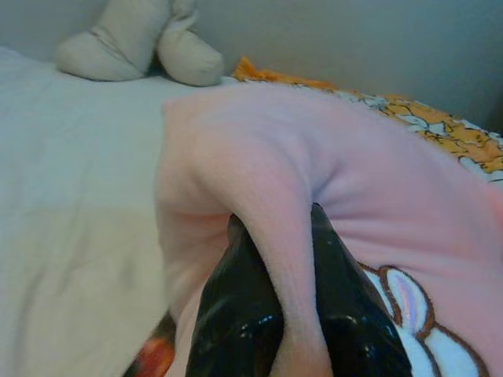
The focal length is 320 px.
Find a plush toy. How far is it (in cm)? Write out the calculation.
Position in the image: (114, 51)
Endpoints: (63, 43), (204, 43)
Span in pixels = 204 - 63 = 141 px
Physical span: about 37.3 cm
Distance from the camera = focal length * physical span / span in pixels = 320 * 37.3 / 141 = 84.7 cm
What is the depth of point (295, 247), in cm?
6.2
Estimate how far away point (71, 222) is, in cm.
39.3
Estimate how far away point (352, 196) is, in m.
0.112
